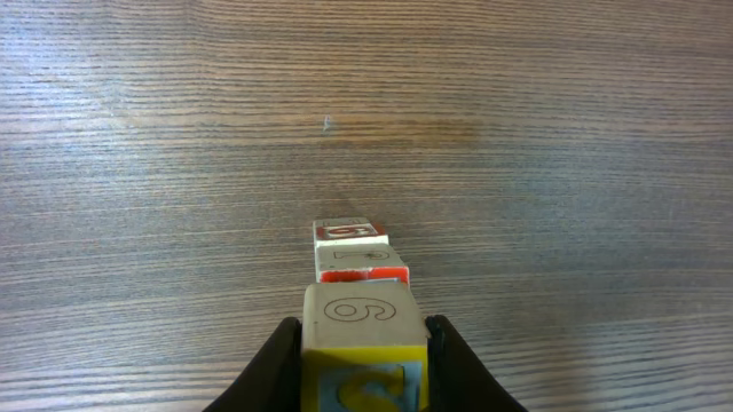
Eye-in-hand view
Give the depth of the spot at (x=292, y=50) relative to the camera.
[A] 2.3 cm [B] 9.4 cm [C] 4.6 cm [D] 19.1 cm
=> [D]
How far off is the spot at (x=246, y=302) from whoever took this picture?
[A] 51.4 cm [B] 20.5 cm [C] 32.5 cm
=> [B]
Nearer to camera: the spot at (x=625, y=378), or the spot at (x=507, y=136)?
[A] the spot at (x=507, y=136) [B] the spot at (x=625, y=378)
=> [A]
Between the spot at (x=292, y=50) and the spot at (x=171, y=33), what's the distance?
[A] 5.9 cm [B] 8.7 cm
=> [A]
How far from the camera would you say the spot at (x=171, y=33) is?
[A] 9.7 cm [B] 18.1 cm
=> [B]
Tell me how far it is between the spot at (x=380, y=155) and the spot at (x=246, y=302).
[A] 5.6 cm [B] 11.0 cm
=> [B]
